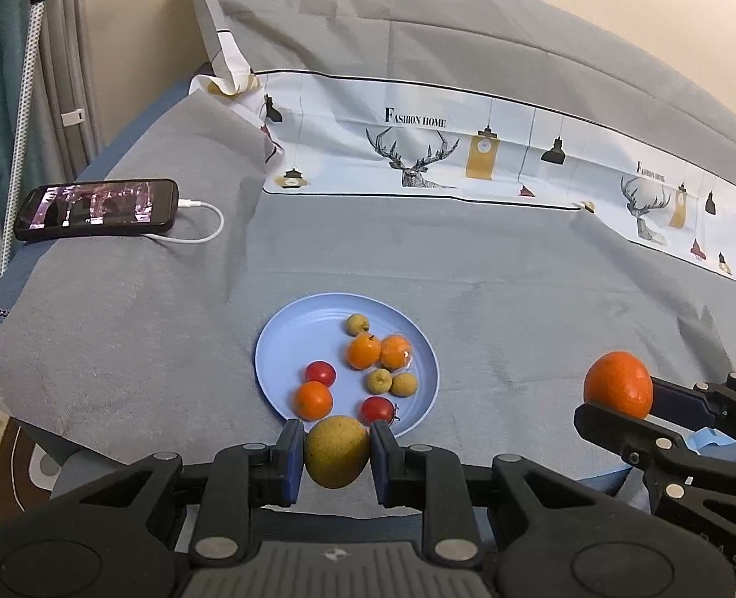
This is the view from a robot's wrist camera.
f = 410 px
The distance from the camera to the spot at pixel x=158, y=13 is 27.4 in.
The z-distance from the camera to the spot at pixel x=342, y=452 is 5.0 in.
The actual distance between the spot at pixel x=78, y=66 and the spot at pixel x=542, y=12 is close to 40.9 in.
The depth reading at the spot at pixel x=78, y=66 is 26.5 in.
